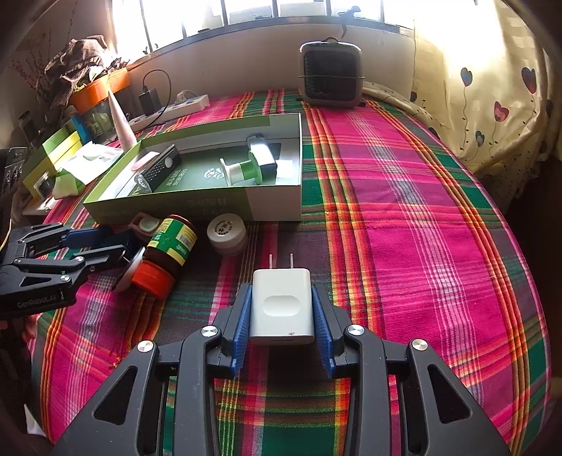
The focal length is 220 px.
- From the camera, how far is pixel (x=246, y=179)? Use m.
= 0.182
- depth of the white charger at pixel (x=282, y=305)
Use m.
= 0.107
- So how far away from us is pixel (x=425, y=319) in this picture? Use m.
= 0.106
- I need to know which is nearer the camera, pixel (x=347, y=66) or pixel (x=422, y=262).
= pixel (x=422, y=262)
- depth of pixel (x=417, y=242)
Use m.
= 0.144
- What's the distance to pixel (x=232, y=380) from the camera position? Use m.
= 0.099
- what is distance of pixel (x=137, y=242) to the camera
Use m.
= 0.163
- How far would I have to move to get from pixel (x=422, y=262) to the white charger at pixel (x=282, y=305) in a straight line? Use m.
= 0.108
